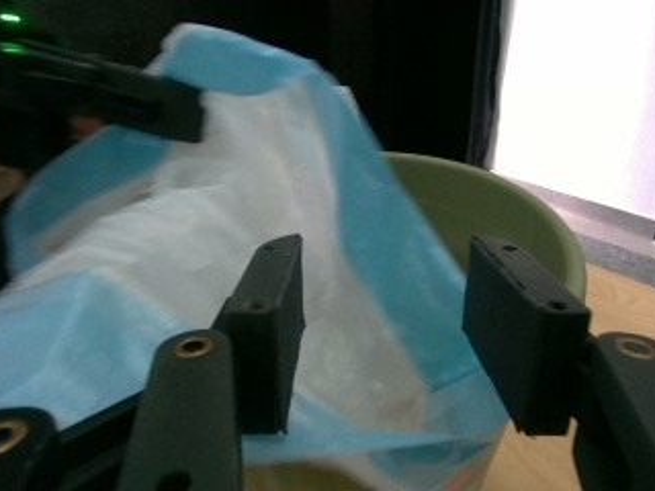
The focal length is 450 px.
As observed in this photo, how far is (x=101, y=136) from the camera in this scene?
0.20m

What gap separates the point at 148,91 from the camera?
178mm

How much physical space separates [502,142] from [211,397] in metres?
2.03

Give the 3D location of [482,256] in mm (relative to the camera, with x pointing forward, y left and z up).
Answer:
(93, -33, -2)

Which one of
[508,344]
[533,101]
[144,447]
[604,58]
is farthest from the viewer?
[533,101]

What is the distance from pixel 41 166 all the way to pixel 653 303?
20.74 inches

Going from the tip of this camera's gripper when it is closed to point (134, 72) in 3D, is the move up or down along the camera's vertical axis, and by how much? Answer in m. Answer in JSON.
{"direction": "up", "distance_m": 0.075}

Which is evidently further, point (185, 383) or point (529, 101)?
point (529, 101)

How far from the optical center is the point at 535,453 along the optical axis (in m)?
0.32

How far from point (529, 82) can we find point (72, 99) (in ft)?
6.09

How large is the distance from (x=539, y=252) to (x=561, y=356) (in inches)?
6.91

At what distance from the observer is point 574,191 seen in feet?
5.74

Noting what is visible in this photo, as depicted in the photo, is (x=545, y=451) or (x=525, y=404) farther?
(x=545, y=451)

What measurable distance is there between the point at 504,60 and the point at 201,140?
1.87 meters

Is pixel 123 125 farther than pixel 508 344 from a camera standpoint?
Yes

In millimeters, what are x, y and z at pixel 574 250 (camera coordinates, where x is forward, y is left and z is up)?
(196, -112, -2)

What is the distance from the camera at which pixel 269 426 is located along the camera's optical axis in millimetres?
82

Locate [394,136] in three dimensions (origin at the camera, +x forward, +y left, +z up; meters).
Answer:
(1.734, -0.262, 0.429)

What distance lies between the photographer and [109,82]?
178mm

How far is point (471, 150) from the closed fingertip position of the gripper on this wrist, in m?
1.70

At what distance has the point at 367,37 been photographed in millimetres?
1540

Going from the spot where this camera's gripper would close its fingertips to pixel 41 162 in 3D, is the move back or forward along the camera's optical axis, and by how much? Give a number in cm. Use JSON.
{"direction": "forward", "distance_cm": 8.5}

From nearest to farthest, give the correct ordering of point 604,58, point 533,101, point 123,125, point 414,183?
point 123,125 → point 414,183 → point 604,58 → point 533,101

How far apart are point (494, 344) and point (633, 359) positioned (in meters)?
0.03

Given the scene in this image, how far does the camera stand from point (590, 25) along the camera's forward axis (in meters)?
1.47

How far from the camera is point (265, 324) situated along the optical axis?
7.5 cm

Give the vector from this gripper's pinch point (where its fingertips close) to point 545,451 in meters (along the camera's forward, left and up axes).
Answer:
(0.208, -0.147, -0.146)
